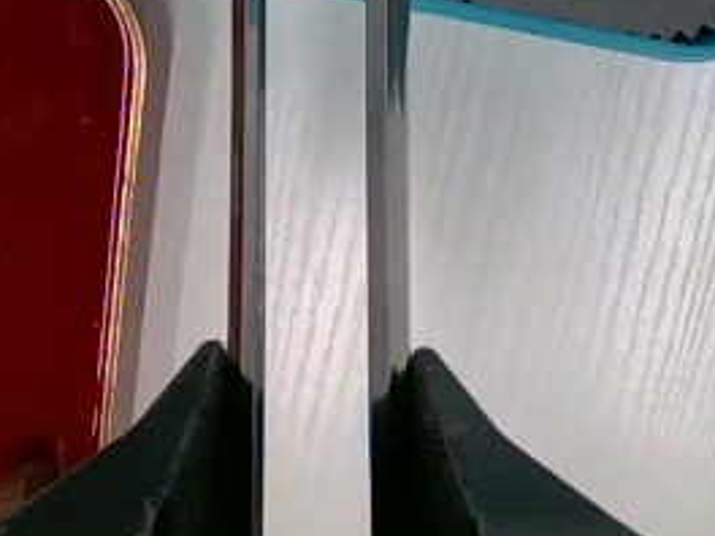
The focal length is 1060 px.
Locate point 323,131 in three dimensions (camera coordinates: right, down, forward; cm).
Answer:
(-0.8, -3.4, 26.2)

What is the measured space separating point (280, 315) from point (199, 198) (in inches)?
1.47

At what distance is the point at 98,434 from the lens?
0.284 metres

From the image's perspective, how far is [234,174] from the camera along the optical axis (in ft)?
0.874

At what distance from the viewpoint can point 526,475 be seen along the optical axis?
9.8 centimetres

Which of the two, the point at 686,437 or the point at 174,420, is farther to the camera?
the point at 686,437

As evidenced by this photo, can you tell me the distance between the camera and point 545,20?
20.1cm

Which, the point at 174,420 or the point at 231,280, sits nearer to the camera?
the point at 174,420

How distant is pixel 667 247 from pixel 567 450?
2.42 inches

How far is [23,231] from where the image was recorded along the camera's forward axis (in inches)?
10.82

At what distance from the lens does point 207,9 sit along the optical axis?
0.254 metres

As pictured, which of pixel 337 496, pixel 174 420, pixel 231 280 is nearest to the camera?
pixel 174 420

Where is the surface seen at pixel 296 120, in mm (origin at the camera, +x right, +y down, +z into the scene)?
(-15, -37, 262)

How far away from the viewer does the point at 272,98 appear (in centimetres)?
26.0

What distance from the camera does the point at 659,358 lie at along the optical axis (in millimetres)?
275

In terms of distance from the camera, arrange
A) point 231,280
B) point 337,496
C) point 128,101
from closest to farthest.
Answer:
point 128,101, point 231,280, point 337,496

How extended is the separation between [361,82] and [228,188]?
43 millimetres

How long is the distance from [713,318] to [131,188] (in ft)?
0.488

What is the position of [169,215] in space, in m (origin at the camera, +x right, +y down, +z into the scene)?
(-0.048, -0.014, 0.272)

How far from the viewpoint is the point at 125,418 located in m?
0.289

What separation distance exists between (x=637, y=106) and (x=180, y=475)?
0.189 m

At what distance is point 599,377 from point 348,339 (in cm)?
6.6

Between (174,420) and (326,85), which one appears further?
(326,85)
